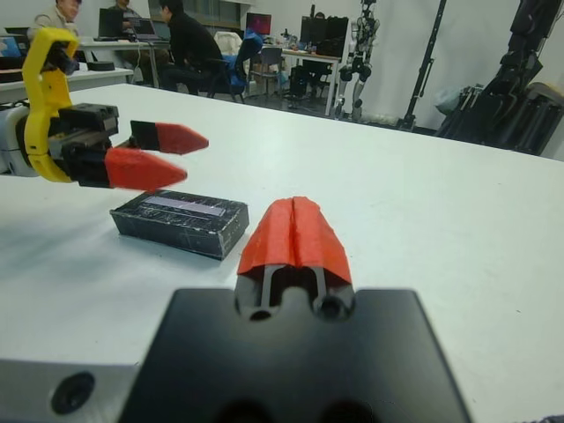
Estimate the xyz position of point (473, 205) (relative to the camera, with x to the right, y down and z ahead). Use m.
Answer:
(0.253, -0.031, 0.362)

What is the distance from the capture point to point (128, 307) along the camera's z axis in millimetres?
191

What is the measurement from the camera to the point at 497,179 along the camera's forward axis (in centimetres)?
44.5

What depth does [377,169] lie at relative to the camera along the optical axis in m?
0.436

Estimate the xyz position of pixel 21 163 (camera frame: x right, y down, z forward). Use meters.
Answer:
(-0.206, -0.050, 0.196)

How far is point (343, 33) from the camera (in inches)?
124.44

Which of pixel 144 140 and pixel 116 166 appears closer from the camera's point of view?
pixel 116 166

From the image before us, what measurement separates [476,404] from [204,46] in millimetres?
2786

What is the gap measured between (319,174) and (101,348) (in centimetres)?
32.8

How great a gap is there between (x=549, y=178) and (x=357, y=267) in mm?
482

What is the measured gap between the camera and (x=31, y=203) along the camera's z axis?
28.4 cm

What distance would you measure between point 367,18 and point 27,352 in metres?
3.223

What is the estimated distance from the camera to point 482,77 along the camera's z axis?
2636 mm

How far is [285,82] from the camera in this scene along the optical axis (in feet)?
12.100

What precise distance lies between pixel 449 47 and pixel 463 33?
5.93 inches

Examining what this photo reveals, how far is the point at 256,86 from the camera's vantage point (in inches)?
142.22

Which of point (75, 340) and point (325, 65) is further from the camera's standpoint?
point (325, 65)

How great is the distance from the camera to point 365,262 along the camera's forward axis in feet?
0.825

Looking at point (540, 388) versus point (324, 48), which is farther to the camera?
point (324, 48)

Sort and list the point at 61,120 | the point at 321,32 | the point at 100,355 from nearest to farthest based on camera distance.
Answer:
the point at 100,355
the point at 61,120
the point at 321,32

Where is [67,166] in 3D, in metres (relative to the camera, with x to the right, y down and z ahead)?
(-0.163, -0.045, 0.190)

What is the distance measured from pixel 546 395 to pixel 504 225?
22.4cm

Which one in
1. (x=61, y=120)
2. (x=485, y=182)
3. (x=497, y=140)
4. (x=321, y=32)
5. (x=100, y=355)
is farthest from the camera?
(x=321, y=32)
